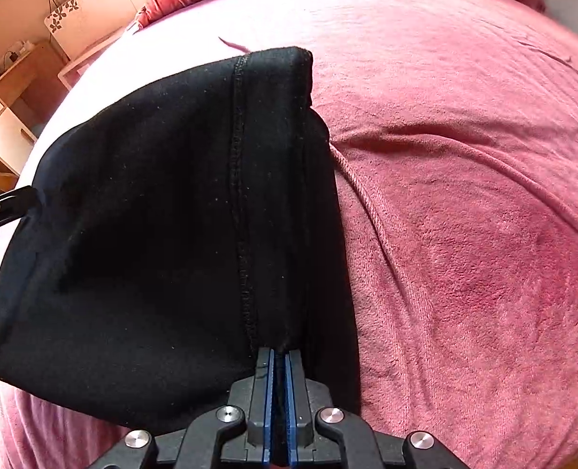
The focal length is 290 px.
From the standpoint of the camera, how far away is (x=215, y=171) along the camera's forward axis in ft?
0.436

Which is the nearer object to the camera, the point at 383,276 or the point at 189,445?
the point at 189,445

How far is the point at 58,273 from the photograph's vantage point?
0.486ft

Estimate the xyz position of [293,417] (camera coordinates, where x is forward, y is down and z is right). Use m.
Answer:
(0.070, 0.051, 0.002)

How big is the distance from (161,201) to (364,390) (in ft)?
0.455

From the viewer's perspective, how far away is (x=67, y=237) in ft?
0.500

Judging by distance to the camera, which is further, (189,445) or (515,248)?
(515,248)

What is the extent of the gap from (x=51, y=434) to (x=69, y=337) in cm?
10.9

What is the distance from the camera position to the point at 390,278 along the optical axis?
0.505 ft

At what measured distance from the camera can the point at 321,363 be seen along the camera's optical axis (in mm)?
118

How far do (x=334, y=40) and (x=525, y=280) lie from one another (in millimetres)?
336

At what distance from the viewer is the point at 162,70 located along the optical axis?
0.374 m

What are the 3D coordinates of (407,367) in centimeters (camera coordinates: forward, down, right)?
(12.6, 6.4, 6.0)

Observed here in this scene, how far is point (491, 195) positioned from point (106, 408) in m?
0.270

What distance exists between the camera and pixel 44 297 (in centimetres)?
14.5

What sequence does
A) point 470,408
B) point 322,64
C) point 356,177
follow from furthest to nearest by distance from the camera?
point 322,64
point 356,177
point 470,408

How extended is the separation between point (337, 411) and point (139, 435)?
0.183ft

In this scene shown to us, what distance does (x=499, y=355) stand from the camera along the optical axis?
118 mm

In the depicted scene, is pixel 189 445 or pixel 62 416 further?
pixel 62 416

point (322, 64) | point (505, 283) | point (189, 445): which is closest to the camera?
point (189, 445)

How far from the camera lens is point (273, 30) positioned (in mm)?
364

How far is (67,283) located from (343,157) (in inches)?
8.10

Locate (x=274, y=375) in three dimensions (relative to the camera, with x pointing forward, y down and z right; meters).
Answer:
(0.099, 0.052, -0.005)
